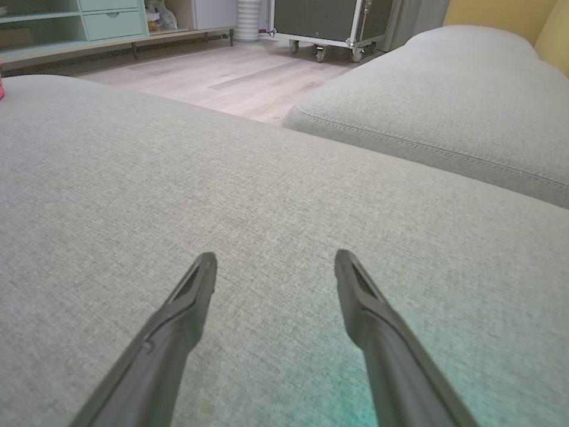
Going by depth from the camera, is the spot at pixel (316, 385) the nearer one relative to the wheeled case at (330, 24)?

Yep.

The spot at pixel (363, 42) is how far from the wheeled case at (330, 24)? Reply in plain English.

0.34 m or so.

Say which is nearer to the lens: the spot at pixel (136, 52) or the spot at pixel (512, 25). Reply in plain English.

That's the spot at pixel (512, 25).

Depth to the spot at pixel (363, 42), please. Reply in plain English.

It's 2.45 m away.

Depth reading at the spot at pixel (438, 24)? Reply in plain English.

It's 2.86 m away.

